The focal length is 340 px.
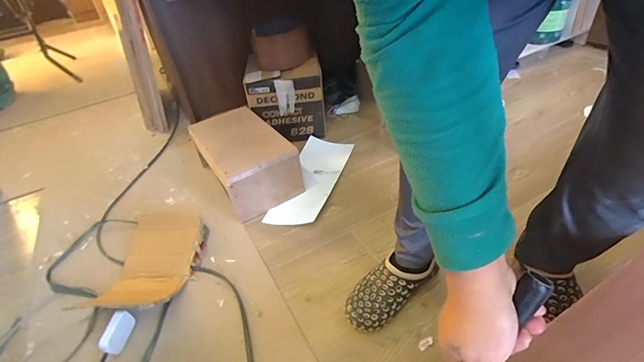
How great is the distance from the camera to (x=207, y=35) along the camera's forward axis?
4.329 feet

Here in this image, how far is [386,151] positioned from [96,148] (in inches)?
45.77

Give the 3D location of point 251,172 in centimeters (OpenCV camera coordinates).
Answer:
(-19.4, -2.5, 94.4)

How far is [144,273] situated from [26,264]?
400 mm

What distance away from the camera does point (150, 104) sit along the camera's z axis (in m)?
1.387

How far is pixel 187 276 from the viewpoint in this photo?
874 millimetres

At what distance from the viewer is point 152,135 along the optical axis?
143.3cm

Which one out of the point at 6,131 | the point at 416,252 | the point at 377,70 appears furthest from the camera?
the point at 6,131

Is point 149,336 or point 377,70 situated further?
point 149,336

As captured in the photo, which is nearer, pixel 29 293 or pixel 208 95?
pixel 29 293

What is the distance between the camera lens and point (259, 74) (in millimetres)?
1204

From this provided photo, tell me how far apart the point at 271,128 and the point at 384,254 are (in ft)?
1.737

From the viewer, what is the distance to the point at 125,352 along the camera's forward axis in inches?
28.69

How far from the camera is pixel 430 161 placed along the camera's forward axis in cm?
28.5

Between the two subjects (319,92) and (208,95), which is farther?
(208,95)

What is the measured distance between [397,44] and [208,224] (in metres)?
0.850

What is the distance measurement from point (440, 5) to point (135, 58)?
1335mm

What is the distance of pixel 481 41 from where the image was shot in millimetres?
265

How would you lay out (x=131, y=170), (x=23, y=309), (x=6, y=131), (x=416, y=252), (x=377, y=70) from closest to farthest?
(x=377, y=70) → (x=416, y=252) → (x=23, y=309) → (x=131, y=170) → (x=6, y=131)

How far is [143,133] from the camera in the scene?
145.5cm

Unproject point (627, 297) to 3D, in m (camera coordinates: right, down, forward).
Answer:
(0.395, 0.151, 0.442)

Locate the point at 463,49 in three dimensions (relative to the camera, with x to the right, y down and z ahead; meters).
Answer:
(0.107, -0.100, 0.259)

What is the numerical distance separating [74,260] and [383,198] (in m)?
0.900
